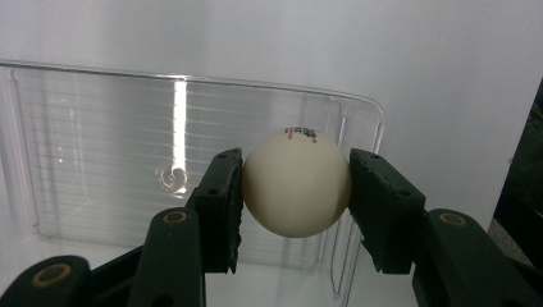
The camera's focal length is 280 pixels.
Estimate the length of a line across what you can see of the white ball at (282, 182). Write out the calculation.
True span ≈ 3.3 cm
Opposite edges: (242, 182), (350, 182)
Span in pixels = 350 - 242 = 108 px
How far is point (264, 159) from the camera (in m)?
0.081
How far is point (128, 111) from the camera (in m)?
0.214
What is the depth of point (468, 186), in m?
0.218
